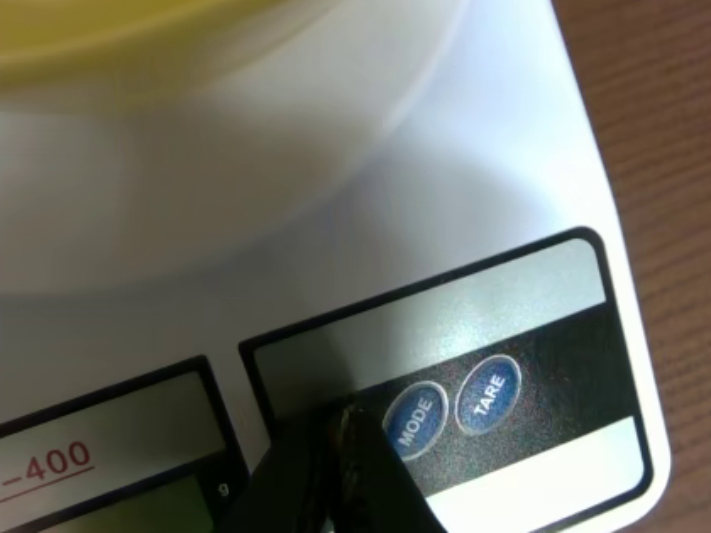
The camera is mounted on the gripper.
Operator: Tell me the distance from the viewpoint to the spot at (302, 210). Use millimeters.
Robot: 91 millimeters
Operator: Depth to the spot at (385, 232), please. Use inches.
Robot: 3.7 inches
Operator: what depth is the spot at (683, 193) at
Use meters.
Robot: 0.129 meters
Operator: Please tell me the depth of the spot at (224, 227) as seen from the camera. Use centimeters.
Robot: 8.9 centimeters
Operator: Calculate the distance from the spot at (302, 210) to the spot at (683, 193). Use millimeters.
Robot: 93 millimeters
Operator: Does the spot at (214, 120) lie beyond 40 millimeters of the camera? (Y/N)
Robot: Y
